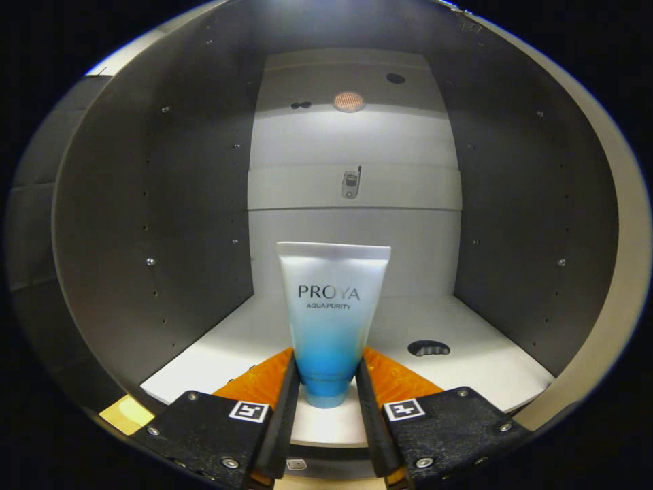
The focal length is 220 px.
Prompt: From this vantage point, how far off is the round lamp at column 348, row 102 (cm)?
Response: 30.2 cm

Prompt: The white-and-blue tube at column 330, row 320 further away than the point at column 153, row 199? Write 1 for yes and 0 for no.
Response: 0

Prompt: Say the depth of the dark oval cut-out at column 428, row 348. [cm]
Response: 18.4 cm

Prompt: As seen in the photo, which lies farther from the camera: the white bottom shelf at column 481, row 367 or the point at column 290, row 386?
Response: the white bottom shelf at column 481, row 367

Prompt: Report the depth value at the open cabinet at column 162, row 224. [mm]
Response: 156 mm

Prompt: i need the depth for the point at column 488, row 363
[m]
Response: 0.137 m

